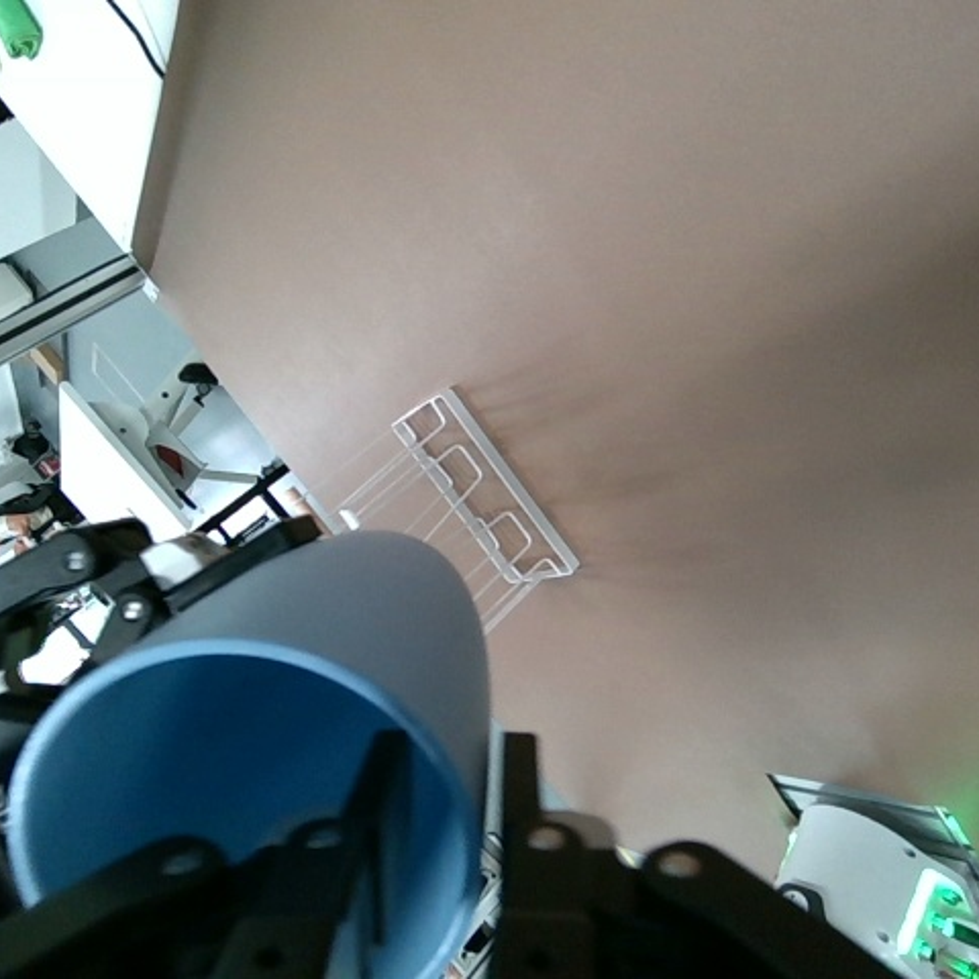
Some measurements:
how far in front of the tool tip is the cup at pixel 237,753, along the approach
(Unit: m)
0.032
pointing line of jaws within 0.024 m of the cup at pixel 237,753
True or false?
False
